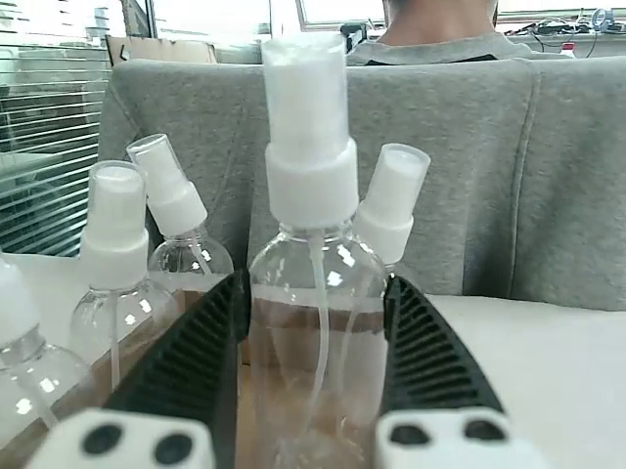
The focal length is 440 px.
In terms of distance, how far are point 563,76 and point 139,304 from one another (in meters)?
0.293

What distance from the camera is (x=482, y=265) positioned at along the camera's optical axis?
36.0 centimetres

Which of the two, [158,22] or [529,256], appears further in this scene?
[158,22]

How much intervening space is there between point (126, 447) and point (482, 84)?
29.7 cm

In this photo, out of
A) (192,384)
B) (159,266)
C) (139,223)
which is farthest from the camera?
(159,266)

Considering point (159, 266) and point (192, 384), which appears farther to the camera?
point (159, 266)

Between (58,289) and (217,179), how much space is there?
17.9 cm

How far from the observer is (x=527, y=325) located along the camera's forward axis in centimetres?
33.4

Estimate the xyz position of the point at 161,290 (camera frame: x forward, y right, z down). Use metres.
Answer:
(0.180, -0.065, 0.023)

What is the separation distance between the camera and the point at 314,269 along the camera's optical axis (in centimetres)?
12.4

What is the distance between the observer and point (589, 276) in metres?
0.318

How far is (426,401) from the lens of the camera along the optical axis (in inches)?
3.45

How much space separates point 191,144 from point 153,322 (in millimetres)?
242

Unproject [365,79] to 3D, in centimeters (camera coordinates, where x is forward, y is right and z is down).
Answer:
(31.0, 3.0, -10.9)

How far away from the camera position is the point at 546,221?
32.8cm

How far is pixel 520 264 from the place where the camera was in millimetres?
346

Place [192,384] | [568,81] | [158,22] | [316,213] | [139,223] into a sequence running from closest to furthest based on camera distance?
[192,384] < [316,213] < [139,223] < [568,81] < [158,22]

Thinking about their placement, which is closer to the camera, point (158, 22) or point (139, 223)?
point (139, 223)

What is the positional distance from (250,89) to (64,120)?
81.3 cm

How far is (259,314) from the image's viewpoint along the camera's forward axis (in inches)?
5.29

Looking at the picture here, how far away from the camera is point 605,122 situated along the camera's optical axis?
298 millimetres

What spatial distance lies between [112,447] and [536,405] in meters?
0.252

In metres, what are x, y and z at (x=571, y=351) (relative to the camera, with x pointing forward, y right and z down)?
(0.303, 0.171, 0.080)
